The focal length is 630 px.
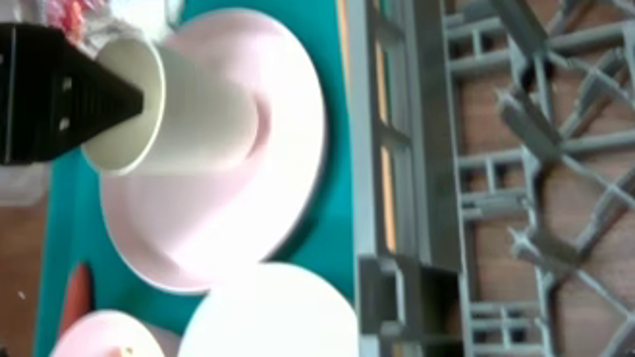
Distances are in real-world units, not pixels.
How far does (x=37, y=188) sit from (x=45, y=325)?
115mm

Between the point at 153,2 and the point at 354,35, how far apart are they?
0.843 feet

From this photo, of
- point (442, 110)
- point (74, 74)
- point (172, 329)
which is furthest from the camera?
point (172, 329)

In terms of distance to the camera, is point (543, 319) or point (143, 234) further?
point (143, 234)

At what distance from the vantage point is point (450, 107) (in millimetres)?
321

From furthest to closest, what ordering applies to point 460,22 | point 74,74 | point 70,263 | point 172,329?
point 70,263
point 172,329
point 460,22
point 74,74

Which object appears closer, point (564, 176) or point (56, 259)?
point (564, 176)

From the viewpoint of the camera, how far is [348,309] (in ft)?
0.98

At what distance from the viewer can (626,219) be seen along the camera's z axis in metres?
0.28

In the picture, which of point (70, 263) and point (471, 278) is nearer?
point (471, 278)

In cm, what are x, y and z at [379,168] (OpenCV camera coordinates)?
(2.4, -0.4, 24.6)

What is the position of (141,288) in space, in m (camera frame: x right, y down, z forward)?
(-0.120, 0.075, 0.430)

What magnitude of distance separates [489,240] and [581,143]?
6.2cm

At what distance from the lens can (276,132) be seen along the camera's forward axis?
0.39m

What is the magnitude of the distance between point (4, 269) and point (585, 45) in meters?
0.47

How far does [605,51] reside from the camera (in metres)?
0.30

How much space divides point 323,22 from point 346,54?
0.113 ft

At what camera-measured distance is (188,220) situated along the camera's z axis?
0.42 metres

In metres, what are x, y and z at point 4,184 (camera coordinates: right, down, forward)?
(-0.249, 0.004, 0.497)

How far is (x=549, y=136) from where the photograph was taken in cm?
26.9

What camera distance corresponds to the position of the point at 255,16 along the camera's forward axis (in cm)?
40.3

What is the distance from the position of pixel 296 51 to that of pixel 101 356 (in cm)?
23.4

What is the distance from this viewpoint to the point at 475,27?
0.33m
